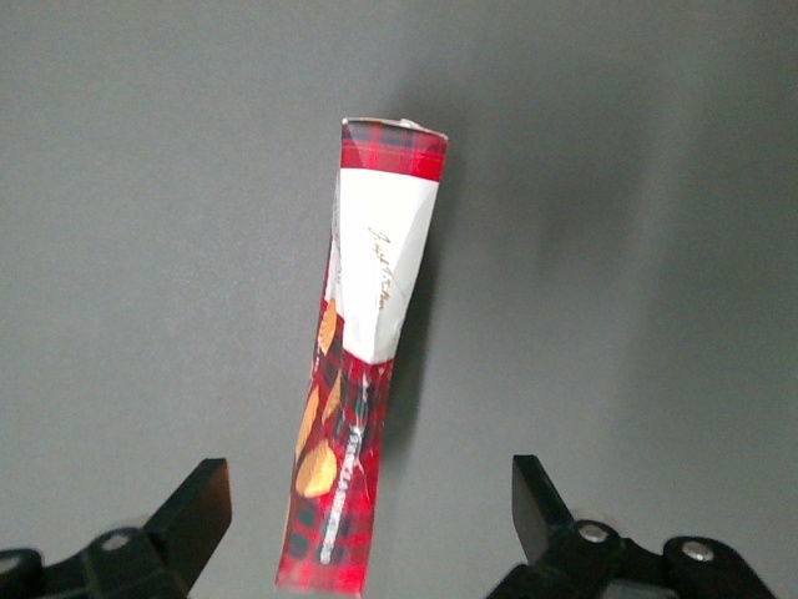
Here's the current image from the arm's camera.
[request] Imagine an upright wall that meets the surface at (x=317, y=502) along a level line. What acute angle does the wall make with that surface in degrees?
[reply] 56
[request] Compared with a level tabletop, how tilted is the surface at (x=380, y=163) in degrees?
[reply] 18
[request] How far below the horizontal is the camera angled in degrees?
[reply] 78
